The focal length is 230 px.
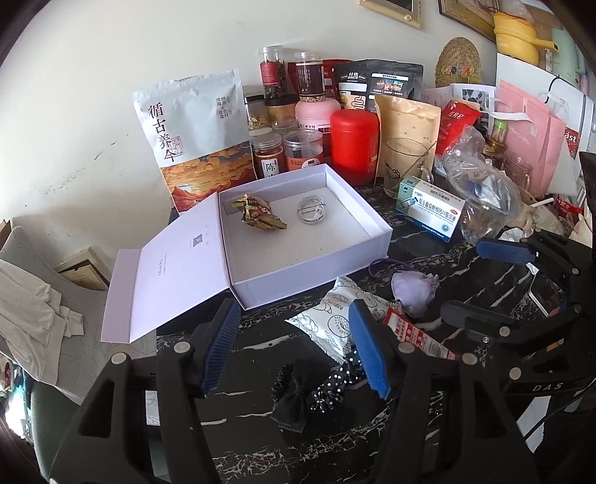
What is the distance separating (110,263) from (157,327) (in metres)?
0.658

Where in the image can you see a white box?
(372, 231)

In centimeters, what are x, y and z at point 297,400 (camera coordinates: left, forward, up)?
(-0.3, 19.2, -16.4)

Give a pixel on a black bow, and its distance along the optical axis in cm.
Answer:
[298, 395], 19.6 cm

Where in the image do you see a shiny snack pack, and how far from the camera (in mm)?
(258, 216), 354 mm

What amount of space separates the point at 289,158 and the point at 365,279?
0.929 feet

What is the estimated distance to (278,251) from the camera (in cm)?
36.4

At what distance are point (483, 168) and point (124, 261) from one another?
2.299ft

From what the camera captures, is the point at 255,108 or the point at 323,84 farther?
the point at 255,108

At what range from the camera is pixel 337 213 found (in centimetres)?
41.5

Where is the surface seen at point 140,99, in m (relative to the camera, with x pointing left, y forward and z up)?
(0.267, 0.274, 0.243)

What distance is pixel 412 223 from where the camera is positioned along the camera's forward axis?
38.3cm

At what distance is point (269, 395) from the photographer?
213 mm

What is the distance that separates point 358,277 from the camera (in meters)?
0.318

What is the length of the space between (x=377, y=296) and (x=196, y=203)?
367 mm

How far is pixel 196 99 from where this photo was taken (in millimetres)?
311

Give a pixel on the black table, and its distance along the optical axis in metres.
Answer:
(484, 276), 0.278 metres

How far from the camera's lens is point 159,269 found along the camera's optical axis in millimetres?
340

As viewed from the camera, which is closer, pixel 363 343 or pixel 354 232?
pixel 363 343

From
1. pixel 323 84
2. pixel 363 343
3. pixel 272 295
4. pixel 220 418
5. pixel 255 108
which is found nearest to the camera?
pixel 363 343

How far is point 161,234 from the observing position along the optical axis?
413mm

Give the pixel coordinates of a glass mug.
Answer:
[404, 168]

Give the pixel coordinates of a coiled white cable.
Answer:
(311, 210)
